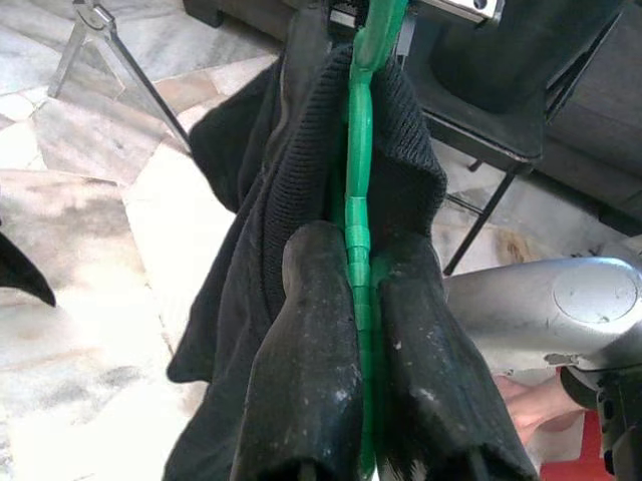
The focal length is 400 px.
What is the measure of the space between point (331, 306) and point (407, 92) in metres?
0.054

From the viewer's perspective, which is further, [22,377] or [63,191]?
[63,191]

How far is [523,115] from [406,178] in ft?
2.822

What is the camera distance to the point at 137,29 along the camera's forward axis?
1.208 metres

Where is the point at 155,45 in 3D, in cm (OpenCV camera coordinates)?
(-48.9, -59.9, 119.5)

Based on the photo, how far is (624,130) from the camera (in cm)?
102.3

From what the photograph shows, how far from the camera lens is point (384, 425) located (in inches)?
2.54

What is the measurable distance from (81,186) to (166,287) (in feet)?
1.051

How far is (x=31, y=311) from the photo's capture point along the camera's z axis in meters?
0.767

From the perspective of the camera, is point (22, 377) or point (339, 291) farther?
point (22, 377)

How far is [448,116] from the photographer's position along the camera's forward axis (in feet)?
2.490

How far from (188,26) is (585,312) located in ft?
4.538

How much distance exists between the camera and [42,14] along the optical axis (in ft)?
3.743

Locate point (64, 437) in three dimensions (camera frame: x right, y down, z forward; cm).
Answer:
(-43.5, 33.0, 68.5)

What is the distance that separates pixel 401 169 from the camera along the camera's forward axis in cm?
9.6

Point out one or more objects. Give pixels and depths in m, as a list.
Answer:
- black knit garment (291,200): 0.116 m

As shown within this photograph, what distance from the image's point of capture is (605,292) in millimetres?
269

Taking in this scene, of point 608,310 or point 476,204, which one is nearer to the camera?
point 608,310
